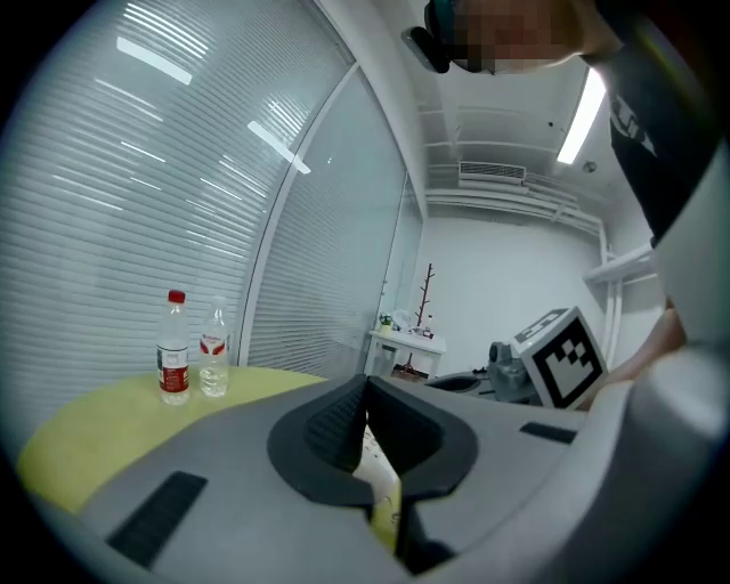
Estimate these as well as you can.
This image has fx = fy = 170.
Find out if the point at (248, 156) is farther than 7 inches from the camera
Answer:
Yes
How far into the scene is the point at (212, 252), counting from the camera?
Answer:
15.6 inches
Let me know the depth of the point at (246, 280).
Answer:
19.7 inches
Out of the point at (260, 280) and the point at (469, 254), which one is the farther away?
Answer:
The point at (469, 254)
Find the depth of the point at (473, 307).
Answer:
88.7 inches
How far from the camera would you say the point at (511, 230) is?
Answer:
82.5 inches
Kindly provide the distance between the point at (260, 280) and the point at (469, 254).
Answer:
107.5 inches
